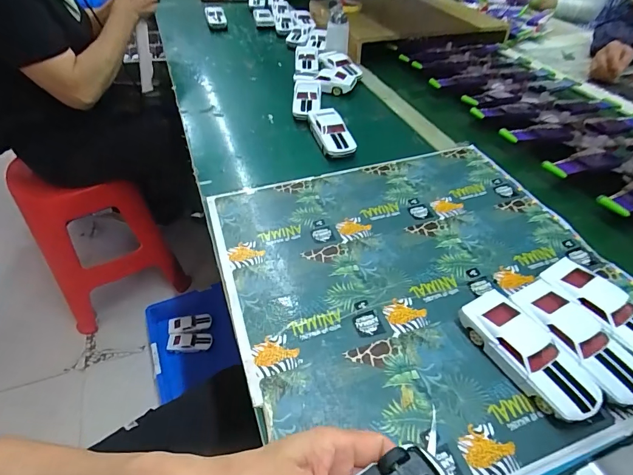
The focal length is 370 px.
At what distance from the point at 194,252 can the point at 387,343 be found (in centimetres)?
109.7

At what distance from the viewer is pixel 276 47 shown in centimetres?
103.9

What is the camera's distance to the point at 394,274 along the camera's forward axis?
44.2 cm

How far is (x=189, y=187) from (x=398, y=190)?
2.434 ft

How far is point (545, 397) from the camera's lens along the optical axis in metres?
0.326

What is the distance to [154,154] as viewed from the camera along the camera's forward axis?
1068 millimetres

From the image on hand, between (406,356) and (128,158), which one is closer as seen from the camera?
(406,356)

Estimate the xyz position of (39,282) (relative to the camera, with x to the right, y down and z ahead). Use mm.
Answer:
(-1408, 230, 1894)

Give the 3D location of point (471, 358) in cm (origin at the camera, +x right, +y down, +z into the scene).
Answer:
(15.4, 12.0, 36.9)

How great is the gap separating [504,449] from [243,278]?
0.305 m

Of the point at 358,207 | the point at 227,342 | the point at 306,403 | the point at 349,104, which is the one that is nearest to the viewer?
the point at 306,403

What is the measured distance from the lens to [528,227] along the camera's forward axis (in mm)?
499

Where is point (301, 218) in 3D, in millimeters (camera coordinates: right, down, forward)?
(-21, -26, 512)

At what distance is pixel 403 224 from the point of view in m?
0.505

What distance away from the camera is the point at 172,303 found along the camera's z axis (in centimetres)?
125.2

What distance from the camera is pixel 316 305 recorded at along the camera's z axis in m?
0.412

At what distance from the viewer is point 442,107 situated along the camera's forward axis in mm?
811

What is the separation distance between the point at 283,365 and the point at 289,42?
0.917 m

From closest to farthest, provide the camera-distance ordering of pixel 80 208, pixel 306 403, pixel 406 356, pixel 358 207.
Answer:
pixel 306 403
pixel 406 356
pixel 358 207
pixel 80 208

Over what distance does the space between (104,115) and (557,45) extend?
1244 mm

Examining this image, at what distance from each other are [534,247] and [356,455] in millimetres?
356

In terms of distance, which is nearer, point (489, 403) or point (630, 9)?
point (489, 403)
